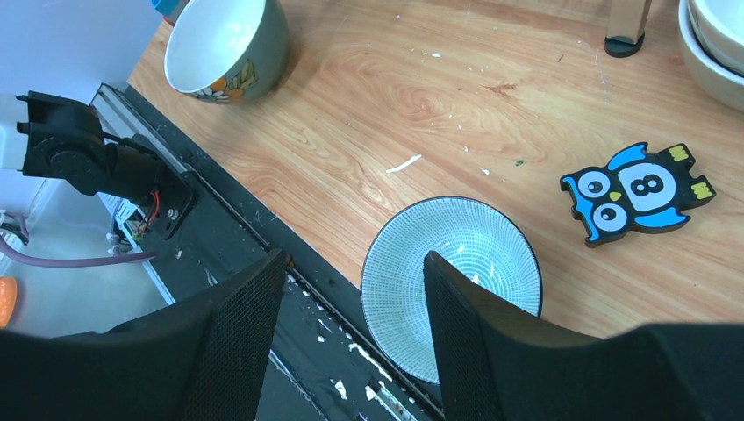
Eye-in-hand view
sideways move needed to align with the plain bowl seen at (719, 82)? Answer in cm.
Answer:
Right 18.7 centimeters.
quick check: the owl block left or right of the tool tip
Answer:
Right.
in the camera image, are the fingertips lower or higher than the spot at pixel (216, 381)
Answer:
Higher.
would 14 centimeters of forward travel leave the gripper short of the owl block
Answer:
No.
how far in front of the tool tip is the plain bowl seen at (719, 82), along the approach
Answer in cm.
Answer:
9.3 centimeters.
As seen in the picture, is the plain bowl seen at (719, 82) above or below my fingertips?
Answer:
Above.
